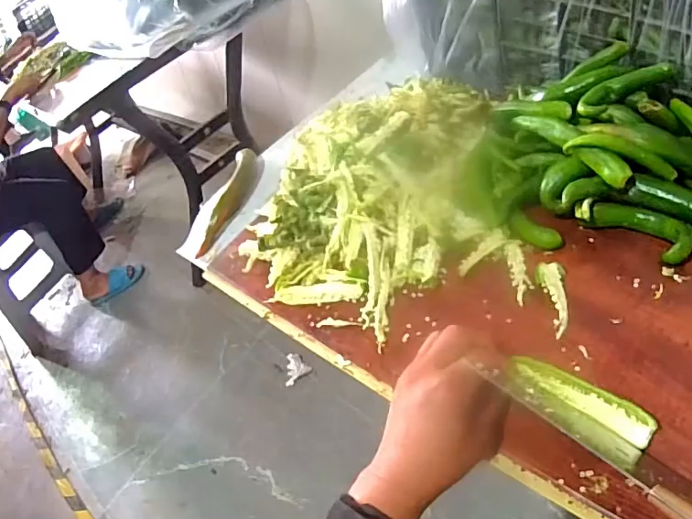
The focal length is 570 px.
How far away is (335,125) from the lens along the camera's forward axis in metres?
0.604

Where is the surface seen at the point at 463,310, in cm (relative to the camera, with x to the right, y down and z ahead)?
(9.8, 4.2, 46.5)

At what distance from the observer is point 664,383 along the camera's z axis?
0.367 meters

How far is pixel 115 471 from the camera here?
1.333 m

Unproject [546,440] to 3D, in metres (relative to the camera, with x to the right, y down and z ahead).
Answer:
(0.140, 0.127, 0.363)

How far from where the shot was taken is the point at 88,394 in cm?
154.6

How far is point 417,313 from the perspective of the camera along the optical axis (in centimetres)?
47.6

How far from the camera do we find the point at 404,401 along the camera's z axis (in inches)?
14.33

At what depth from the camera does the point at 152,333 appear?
1.645 m

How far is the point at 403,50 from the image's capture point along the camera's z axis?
70.3cm

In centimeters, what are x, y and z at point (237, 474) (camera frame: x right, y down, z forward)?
(-27.0, 48.5, 124.2)

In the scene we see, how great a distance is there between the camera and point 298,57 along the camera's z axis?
1685 millimetres
